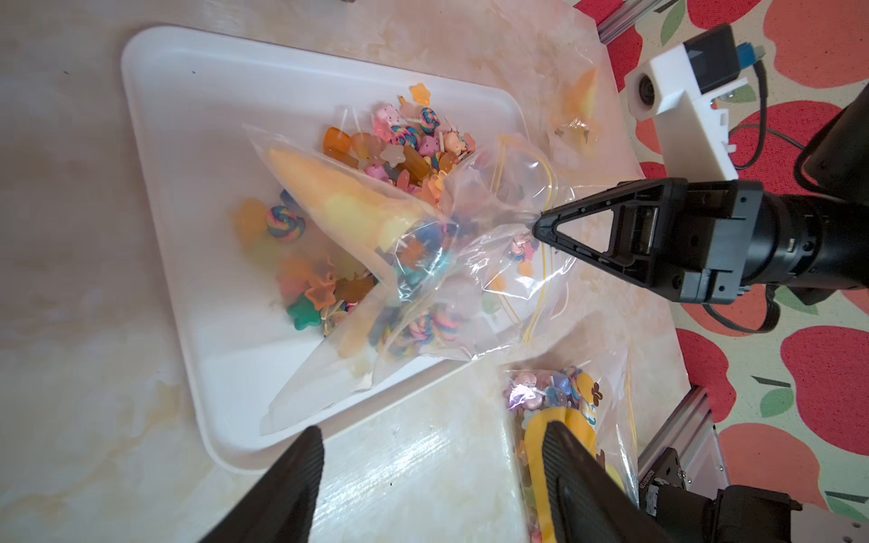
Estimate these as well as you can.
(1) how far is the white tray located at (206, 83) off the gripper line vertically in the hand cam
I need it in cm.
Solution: 9.9 cm up.
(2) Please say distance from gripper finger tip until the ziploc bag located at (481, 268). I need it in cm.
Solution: ~11.3 cm.
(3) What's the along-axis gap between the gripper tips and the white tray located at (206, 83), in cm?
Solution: ~17.6 cm.
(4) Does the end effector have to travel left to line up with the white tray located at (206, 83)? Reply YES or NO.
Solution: YES.
